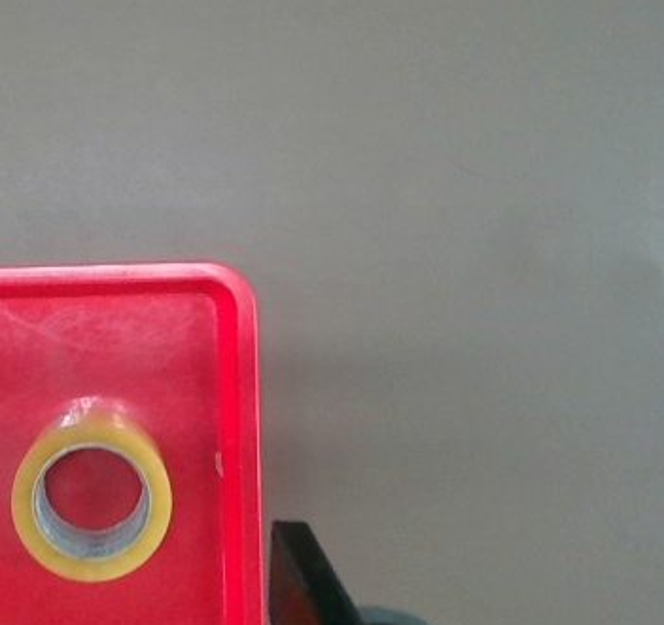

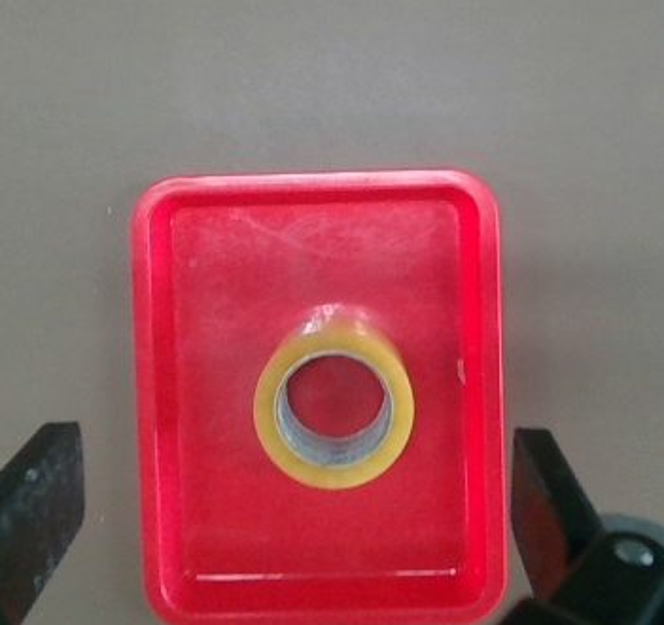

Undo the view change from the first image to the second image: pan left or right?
Right.
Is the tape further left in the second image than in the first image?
No.
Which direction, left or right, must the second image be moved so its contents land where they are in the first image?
Left.
